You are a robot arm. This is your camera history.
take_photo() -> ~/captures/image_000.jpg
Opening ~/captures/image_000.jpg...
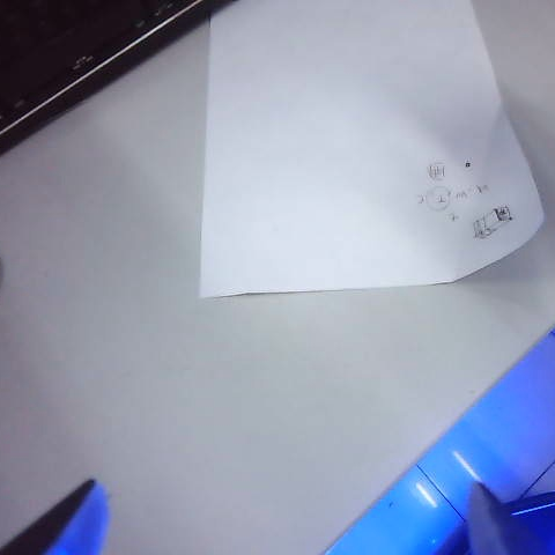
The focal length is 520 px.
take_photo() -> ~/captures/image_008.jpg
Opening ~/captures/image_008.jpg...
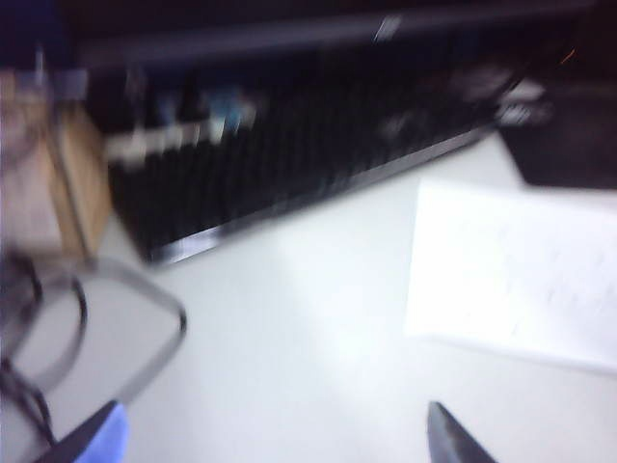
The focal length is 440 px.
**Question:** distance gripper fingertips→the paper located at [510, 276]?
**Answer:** About 13.6 in straight-line.

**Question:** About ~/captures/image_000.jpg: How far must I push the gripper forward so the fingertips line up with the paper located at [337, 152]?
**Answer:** Around 10.9 in to go.

